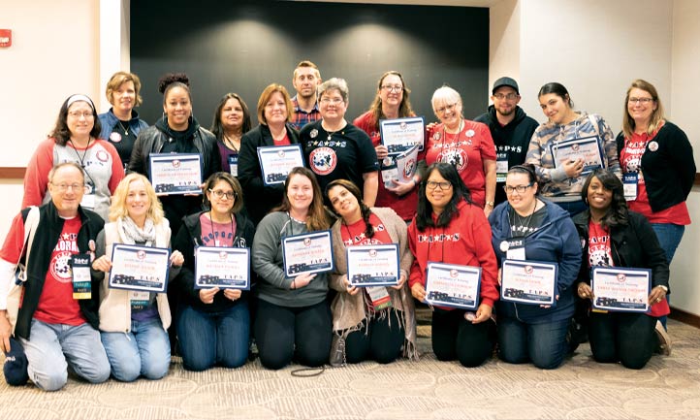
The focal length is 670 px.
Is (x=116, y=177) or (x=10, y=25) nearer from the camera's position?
(x=116, y=177)

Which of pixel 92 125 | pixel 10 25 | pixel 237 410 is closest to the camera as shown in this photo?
pixel 237 410

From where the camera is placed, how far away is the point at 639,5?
586 centimetres

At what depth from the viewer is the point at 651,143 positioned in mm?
4547

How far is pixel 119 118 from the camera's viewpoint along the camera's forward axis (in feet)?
14.9

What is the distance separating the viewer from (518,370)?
398cm

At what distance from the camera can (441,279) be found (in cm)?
396

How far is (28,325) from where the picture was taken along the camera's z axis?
3525 millimetres

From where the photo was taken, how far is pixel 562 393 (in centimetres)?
352

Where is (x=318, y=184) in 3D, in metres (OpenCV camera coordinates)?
(-0.19, -0.16, 4.11)

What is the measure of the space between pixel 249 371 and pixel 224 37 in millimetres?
3283

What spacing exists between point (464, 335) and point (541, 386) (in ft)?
1.86

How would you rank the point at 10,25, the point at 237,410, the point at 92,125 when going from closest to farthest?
the point at 237,410
the point at 92,125
the point at 10,25

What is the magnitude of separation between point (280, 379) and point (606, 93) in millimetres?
3910

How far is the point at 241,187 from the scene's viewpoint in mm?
4328

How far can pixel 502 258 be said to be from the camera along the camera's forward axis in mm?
4027

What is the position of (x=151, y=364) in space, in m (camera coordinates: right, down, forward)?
(-1.10, 0.86, 3.71)

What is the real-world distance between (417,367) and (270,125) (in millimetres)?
1789

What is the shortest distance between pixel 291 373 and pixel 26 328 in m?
1.45

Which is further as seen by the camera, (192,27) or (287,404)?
(192,27)

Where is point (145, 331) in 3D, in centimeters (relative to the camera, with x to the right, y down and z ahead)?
(-118, 70, 388)

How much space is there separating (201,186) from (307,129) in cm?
81

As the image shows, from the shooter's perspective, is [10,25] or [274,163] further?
[10,25]
